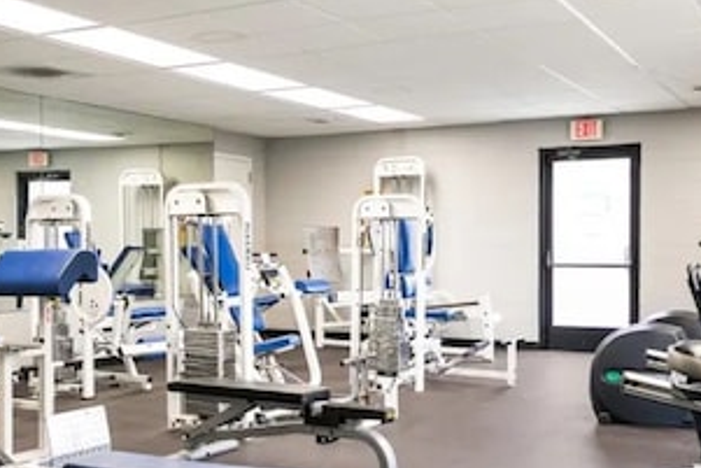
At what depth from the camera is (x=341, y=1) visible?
5.14 metres

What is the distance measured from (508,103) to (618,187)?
1.75m

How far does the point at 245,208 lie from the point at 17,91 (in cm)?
374

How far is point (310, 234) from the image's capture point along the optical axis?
7.39 metres

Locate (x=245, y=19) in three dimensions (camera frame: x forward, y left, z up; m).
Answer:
(5.52, 0.64, 1.29)

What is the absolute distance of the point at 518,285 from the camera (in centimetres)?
992

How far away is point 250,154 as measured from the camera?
11.0 metres

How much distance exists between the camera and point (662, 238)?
9.24 m

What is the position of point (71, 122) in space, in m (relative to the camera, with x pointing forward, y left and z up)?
(8.60, 2.68, 1.06)

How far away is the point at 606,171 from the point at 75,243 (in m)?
5.58

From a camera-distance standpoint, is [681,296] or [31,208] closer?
[31,208]

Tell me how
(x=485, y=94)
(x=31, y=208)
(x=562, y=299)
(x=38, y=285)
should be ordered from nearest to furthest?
(x=38, y=285), (x=31, y=208), (x=485, y=94), (x=562, y=299)

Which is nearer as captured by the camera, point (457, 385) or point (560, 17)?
point (560, 17)

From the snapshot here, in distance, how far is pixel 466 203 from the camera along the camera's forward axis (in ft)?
33.5

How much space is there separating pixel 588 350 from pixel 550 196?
5.59 feet

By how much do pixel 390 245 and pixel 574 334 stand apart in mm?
3857

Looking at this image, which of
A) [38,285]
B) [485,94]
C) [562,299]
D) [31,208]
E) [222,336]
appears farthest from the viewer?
[562,299]

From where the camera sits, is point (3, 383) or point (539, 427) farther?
point (539, 427)

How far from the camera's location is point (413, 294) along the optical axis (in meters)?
6.93

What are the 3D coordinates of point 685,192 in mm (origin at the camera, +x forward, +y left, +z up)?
(9157, -3348, 405)

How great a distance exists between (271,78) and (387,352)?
250 centimetres

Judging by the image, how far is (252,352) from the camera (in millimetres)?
5200

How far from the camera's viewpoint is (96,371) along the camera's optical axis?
25.2ft
